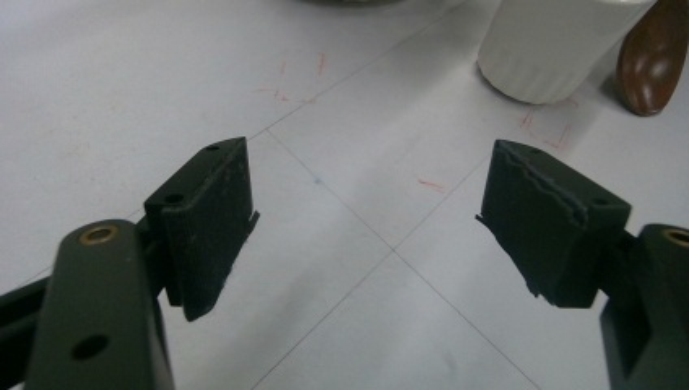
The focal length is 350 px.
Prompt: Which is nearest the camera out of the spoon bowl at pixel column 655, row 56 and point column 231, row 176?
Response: point column 231, row 176

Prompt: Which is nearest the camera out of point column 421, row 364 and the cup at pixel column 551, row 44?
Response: point column 421, row 364

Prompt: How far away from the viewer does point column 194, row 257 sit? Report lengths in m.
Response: 0.077 m

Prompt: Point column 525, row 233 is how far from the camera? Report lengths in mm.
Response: 91 mm

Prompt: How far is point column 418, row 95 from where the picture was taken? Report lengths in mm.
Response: 213 mm

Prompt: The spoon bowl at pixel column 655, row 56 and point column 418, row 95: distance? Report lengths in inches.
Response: 5.6 in

